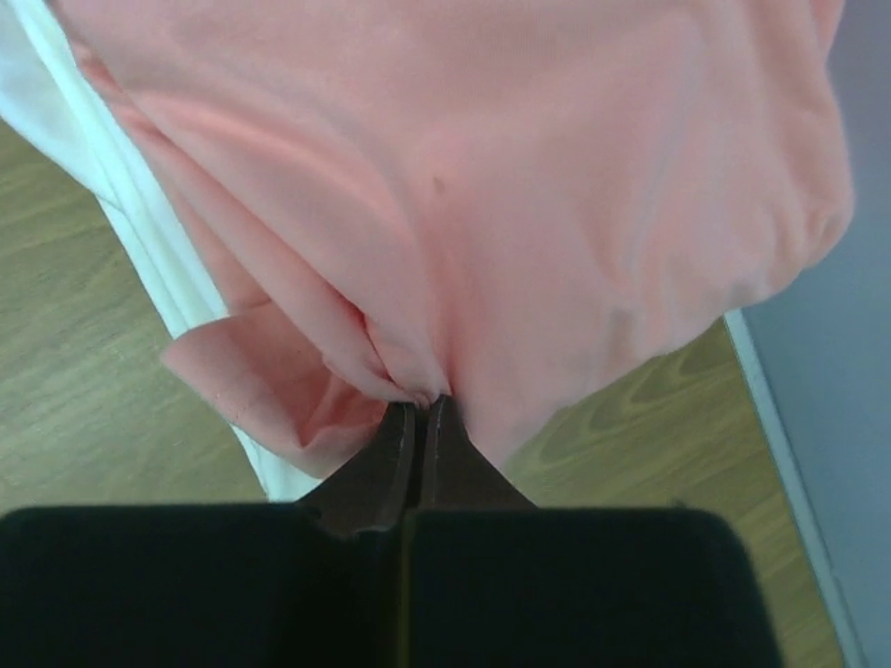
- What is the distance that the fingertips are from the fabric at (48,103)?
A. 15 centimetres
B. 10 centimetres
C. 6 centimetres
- A
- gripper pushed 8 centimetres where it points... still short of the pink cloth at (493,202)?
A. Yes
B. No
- B
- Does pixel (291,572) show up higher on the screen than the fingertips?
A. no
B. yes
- A
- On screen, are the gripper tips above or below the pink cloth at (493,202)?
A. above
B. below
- B
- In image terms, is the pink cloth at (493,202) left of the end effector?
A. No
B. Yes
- A
